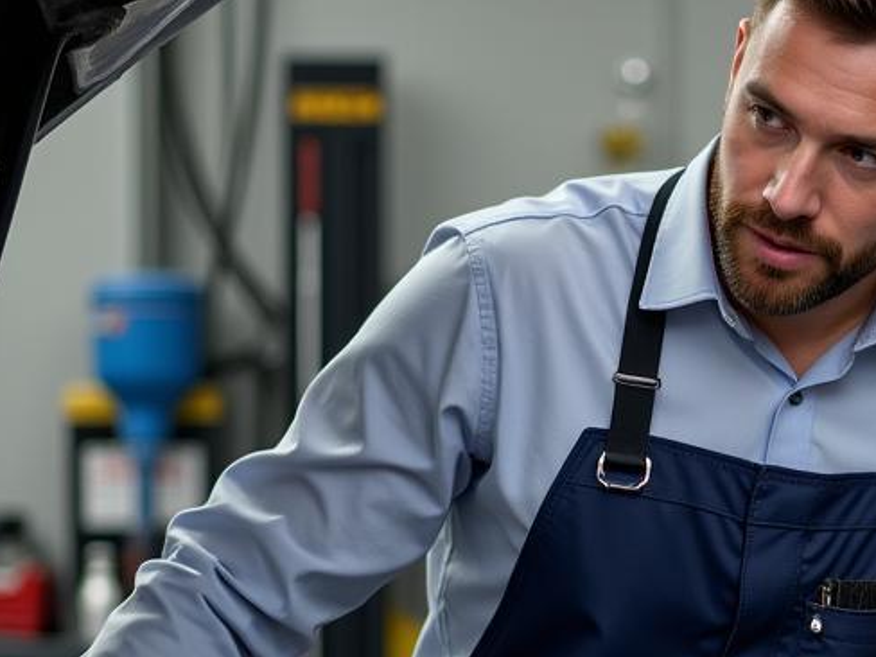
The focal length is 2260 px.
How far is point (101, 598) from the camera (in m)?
4.531
